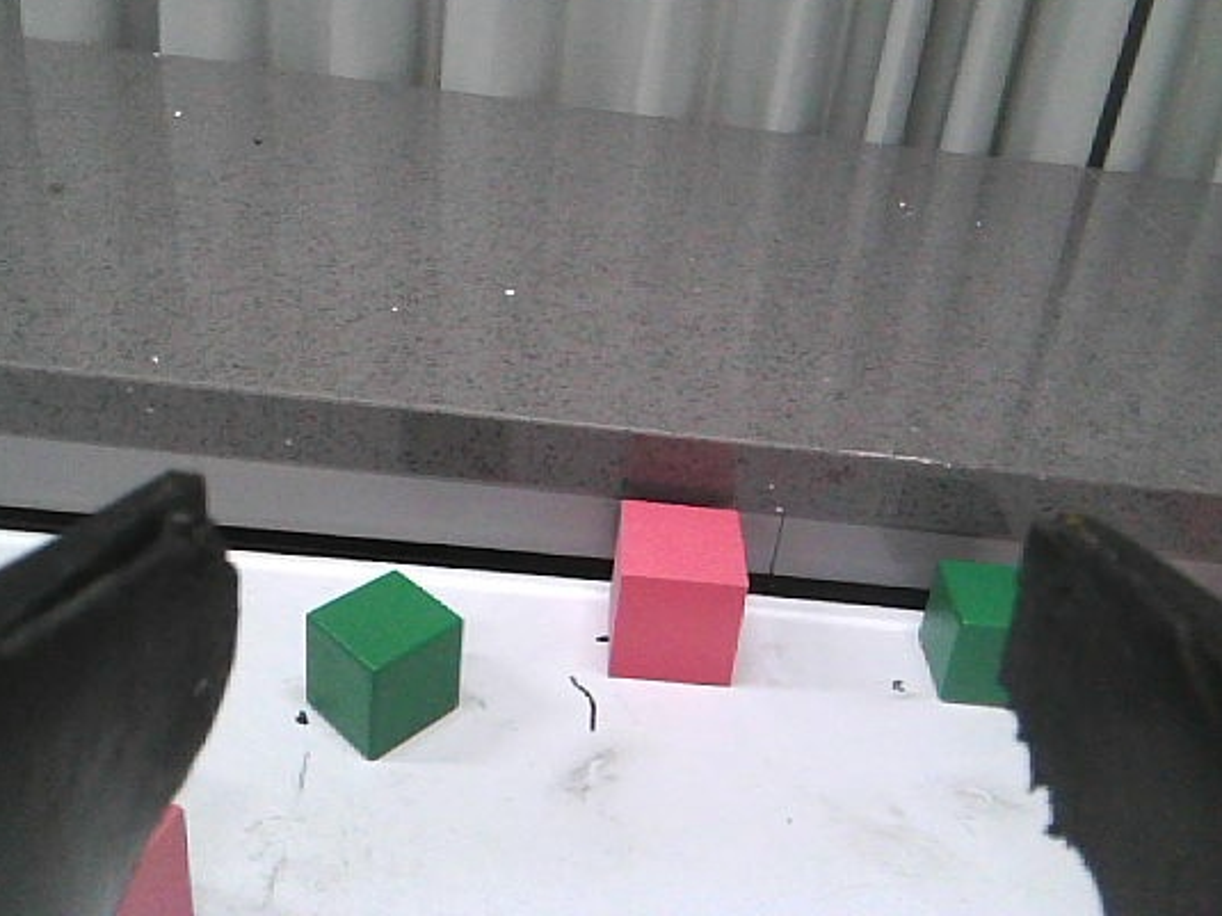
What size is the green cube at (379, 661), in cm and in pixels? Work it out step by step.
Actual size ≈ 7.3 cm
Opposite edges: (312, 705), (454, 614)
Size in the image = √((454 - 312)² + (705 - 614)²) = 169 px
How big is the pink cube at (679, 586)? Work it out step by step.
Actual size ≈ 8.0 cm
Opposite edges: (671, 678), (686, 508)
Size in the image = √((686 - 671)² + (678 - 508)²) = 171 px
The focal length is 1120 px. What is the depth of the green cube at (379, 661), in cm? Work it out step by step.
Distance from the camera = focal length · actual size / size in the image = 1120 · 7.3 / 169 = 48.4 cm
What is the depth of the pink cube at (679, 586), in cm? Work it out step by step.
Distance from the camera = focal length · actual size / size in the image = 1120 · 8.0 / 171 = 52.4 cm
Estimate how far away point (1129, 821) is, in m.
0.086
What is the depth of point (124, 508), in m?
0.085
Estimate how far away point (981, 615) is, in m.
0.529
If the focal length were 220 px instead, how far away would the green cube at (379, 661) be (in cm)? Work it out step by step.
Distance from the camera = focal length · actual size / size in the image = 220 · 7.3 / 169 = 9.5 cm
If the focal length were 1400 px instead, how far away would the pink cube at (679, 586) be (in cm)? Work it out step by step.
Distance from the camera = focal length · actual size / size in the image = 1400 · 8.0 / 171 = 65.5 cm
